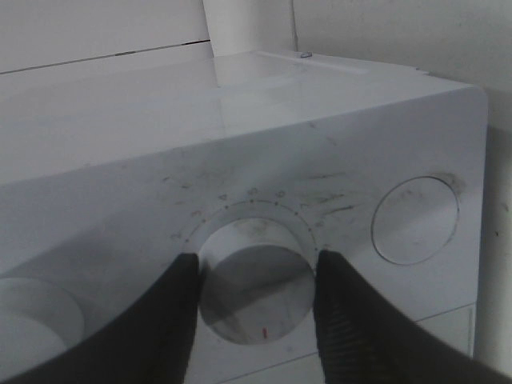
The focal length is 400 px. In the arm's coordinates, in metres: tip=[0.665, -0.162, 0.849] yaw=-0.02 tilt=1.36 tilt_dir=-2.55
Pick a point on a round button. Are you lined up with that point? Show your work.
Round button: at (414, 219)
Spot straight below the gripper: (256, 279)
Gap right in the image ~ -0.013 m, after correcting for the viewing angle (in raw pixels, the point is right of the landing spot)
Gap up in the image ~ -0.013 m, after correcting for the viewing angle (in raw pixels, the point is above the landing spot)
Image right, in the arm's axes = (cos(yaw), sin(yaw)) = (cos(-0.02), sin(-0.02)) = (1.000, -0.020)
Image up, in the arm's axes = (-sin(yaw), cos(yaw)) = (0.020, 1.000)
Move = gap right * image right + gap up * image up = -0.013 * (1.000, -0.020) + (-0.013) * (0.020, 1.000) = (-0.013, -0.013) m
Target = tip + move = (0.665, -0.162) + (-0.013, -0.013) = (0.652, -0.175) m
Distance to move = sqrt((-0.013)**2 + (-0.013)**2) = 0.018 m
Lined up (within 0.02 m)? 0.018 < 0.02, so yes
